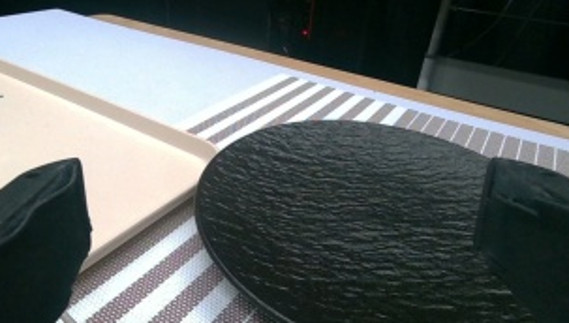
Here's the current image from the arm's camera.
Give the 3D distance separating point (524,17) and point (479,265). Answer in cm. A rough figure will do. 173
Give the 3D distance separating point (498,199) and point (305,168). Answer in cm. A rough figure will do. 20
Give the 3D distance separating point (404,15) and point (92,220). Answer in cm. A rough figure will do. 173
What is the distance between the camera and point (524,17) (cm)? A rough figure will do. 162
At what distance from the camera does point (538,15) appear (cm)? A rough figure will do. 162
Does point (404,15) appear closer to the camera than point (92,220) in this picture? no
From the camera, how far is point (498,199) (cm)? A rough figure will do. 8
